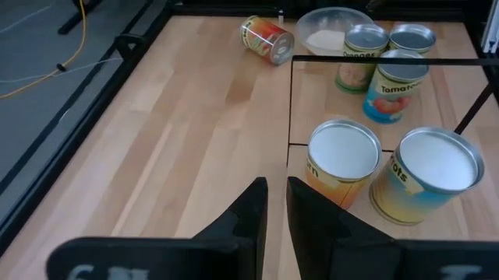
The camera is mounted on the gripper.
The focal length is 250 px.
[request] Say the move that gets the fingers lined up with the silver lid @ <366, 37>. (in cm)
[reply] right 17.6; up 7.7
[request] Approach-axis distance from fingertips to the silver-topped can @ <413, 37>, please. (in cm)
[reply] 33.6
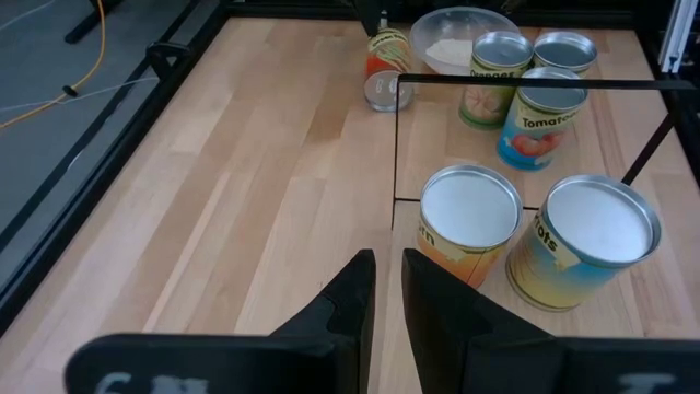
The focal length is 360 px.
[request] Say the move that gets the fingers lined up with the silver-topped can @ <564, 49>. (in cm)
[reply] right 23.2; up 8.0
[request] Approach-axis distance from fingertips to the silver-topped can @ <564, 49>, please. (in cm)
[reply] 34.2
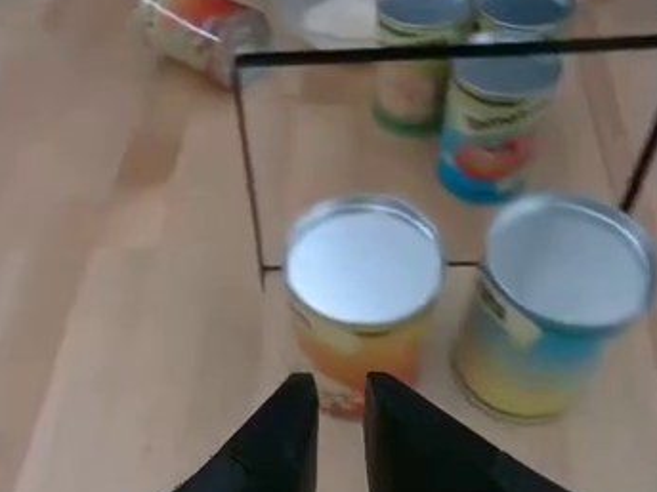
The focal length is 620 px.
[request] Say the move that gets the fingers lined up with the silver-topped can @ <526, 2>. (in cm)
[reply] right 16.0; up 9.6
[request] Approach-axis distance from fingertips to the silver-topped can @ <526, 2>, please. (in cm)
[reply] 37.2
